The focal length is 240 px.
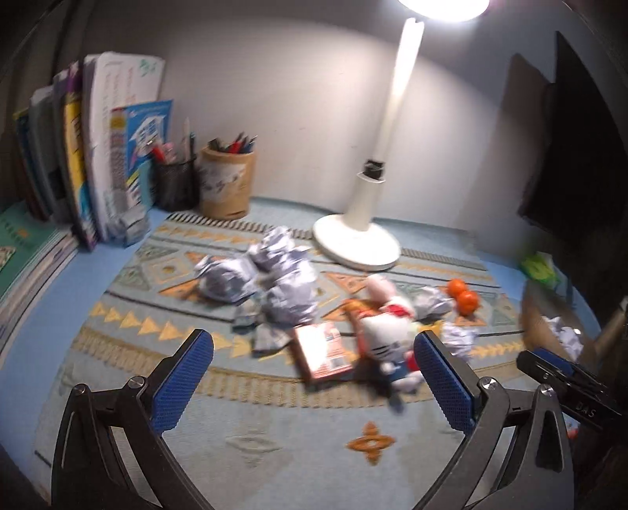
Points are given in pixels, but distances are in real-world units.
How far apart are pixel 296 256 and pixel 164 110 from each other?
38.2 centimetres

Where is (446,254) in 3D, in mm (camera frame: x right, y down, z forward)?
(304, -16, 482)

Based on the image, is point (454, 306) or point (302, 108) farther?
point (302, 108)

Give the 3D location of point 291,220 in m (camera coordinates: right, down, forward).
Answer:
(-0.037, -0.079, 0.454)

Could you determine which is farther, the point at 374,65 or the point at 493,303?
the point at 493,303

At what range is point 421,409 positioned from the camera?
197mm

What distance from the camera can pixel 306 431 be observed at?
169mm

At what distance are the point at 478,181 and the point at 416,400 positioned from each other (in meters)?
0.502

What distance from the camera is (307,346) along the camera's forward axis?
21.7 centimetres

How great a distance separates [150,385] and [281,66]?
0.475m

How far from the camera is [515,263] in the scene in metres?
0.568

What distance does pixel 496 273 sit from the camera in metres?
0.475

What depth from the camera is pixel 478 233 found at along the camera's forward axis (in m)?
0.530

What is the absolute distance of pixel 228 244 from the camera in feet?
1.171

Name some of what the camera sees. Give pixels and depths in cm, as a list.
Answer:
- small orange box (322, 351): 21.6 cm
- patterned mat (225, 408): 17.0 cm
- white plush cat (387, 334): 20.1 cm

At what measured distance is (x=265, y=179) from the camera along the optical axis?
459 millimetres

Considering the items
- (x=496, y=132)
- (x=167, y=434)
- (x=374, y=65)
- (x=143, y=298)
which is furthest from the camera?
(x=496, y=132)

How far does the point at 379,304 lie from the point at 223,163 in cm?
31.1
